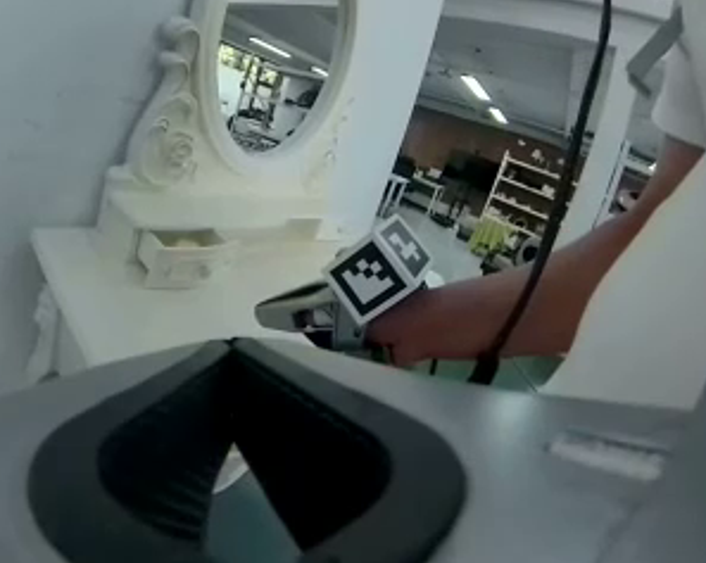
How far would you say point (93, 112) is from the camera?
0.466m

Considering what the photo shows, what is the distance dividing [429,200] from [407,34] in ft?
17.282

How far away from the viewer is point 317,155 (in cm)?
102.7

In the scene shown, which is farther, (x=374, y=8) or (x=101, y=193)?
(x=374, y=8)

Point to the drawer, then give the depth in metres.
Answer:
(179, 260), 0.541 metres

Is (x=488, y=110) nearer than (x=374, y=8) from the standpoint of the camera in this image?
No

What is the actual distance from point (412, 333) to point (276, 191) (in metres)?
0.708

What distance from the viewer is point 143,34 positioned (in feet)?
1.491

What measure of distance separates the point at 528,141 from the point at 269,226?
21.681 ft

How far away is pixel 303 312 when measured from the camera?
391 mm

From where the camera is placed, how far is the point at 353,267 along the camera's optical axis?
1.133 feet

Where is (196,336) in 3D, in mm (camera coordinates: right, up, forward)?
(-221, -89, 504)

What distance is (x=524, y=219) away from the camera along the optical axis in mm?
6482

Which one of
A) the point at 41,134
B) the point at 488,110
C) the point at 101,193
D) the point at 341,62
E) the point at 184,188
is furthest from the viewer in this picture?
the point at 488,110

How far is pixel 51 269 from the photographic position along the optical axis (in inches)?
16.92

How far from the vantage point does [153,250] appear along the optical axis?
1.673 ft

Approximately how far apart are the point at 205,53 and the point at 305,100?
1.548ft

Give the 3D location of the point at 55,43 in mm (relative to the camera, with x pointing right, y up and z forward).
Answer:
(-451, 362, 343)
